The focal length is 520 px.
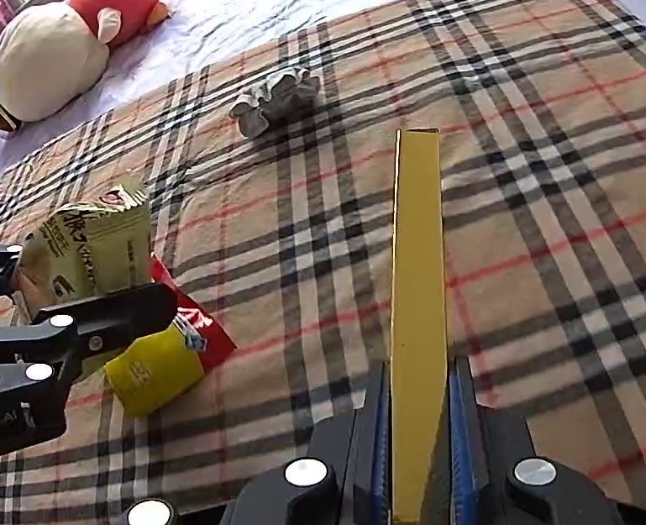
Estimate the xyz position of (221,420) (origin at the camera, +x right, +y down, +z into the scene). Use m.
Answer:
(-0.042, 0.062, 0.197)

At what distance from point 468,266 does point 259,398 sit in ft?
0.32

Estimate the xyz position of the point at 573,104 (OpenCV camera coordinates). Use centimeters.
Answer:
(12.0, -7.8, 22.2)

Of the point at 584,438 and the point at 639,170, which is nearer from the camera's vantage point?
the point at 584,438

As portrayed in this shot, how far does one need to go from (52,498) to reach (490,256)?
9.04 inches

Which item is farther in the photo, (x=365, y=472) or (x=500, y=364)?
(x=500, y=364)

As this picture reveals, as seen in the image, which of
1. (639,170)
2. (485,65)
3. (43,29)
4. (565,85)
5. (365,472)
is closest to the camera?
(365,472)

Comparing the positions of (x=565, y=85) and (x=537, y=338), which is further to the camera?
(x=565, y=85)

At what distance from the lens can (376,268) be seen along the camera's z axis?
0.21 meters

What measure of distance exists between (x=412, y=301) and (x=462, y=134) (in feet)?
0.48

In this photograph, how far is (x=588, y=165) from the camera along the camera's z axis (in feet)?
0.65

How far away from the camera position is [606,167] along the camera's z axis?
0.19 m

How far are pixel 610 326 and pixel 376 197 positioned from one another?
0.388 feet

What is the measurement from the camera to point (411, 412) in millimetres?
99

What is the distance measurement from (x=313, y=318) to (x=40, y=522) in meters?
0.17

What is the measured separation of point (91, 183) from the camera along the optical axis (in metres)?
0.36

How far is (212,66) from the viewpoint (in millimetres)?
398

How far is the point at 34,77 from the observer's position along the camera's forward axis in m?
0.98

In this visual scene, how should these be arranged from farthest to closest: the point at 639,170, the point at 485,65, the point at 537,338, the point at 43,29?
1. the point at 43,29
2. the point at 485,65
3. the point at 639,170
4. the point at 537,338

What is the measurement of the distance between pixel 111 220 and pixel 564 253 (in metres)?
0.17

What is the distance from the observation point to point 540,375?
157 millimetres

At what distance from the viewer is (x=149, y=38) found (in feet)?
3.62

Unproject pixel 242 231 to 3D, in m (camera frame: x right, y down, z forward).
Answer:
(-0.040, -0.015, 0.256)
